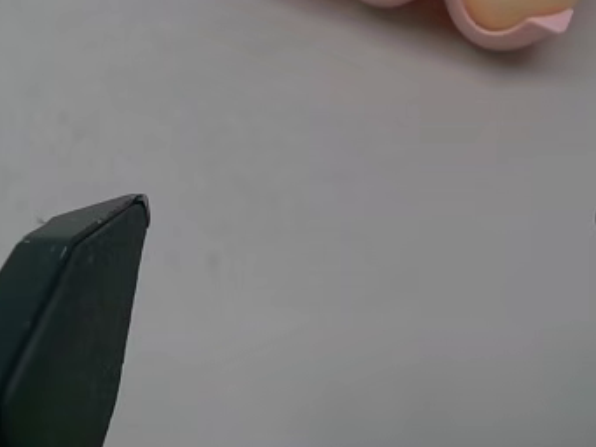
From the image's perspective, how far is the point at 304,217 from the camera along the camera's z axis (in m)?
0.194

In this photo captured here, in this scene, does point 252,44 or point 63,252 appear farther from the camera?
point 252,44

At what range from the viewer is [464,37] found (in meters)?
0.242

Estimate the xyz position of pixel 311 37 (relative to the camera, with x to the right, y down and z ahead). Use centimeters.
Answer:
(0.5, -6.6, 24.0)

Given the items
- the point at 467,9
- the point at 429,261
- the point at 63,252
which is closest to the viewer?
the point at 63,252

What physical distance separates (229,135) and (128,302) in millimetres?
123

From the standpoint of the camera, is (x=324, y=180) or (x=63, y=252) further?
(x=324, y=180)

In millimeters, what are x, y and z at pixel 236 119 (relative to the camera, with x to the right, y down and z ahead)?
(-19, -33, 216)

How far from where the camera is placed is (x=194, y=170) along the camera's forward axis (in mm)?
204

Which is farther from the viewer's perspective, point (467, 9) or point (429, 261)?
point (467, 9)

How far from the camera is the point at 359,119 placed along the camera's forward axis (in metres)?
0.217

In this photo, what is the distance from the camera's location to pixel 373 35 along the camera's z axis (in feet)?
0.792

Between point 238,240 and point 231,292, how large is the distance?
0.054ft

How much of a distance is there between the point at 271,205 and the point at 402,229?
0.123ft

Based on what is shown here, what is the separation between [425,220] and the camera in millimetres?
194

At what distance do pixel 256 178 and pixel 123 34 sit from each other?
8.1cm

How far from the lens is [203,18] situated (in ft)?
0.803

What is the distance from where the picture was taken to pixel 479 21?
0.732 ft

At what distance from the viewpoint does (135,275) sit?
9.9cm

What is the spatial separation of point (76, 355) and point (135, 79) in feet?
0.547

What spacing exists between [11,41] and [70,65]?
0.026m

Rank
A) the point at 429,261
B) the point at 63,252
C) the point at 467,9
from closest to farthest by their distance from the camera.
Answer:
the point at 63,252 → the point at 429,261 → the point at 467,9

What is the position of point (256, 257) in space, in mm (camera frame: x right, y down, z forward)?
(-11, 9, 186)
